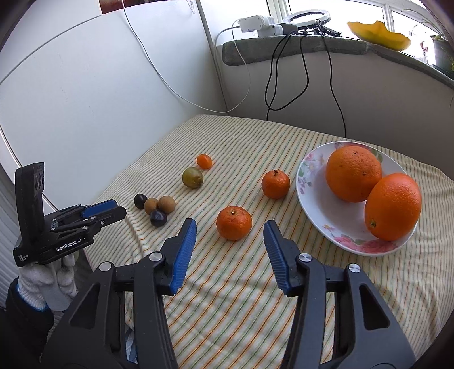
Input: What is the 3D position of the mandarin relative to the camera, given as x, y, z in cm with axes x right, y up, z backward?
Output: (0.6, -4.5, -17.7)
